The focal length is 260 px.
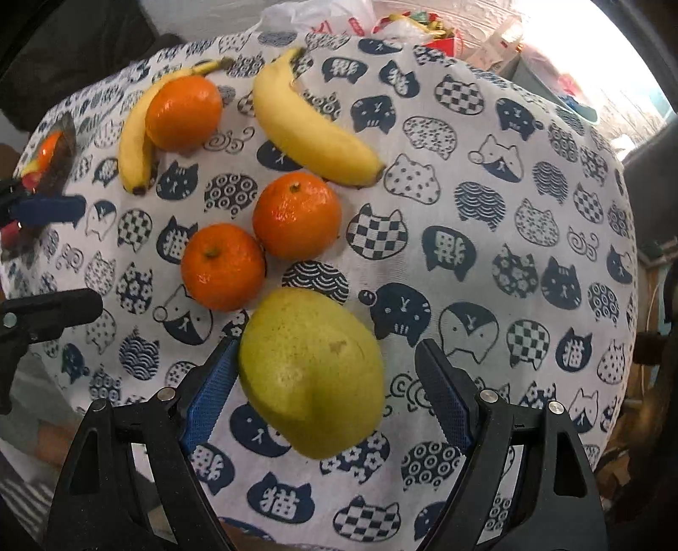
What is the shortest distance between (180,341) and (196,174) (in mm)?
124

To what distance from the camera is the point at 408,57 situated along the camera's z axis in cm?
15.6

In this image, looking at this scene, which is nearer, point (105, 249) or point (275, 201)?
point (275, 201)

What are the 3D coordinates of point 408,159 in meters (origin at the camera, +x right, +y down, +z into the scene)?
(0.055, -0.079, 0.161)

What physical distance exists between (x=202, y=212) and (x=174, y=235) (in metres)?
0.03

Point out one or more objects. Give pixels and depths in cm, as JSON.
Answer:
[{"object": "large orange", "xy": [183, 112], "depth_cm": 13.4}, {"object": "green pear", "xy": [310, 373], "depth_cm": 8.6}]

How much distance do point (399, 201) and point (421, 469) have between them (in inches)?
6.62

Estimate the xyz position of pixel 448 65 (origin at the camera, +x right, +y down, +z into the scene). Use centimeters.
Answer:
(10.0, -17.2, 14.6)

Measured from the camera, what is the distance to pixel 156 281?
15.8 centimetres

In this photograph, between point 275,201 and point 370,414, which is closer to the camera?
point 370,414

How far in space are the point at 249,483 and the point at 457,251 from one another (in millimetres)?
190

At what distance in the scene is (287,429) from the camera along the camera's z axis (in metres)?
0.09

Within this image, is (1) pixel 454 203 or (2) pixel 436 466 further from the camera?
(1) pixel 454 203

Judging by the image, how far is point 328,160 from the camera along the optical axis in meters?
0.15

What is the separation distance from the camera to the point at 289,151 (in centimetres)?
15.5

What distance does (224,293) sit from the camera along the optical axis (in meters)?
0.12

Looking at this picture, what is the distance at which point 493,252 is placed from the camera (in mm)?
147

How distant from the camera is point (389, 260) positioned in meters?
0.15
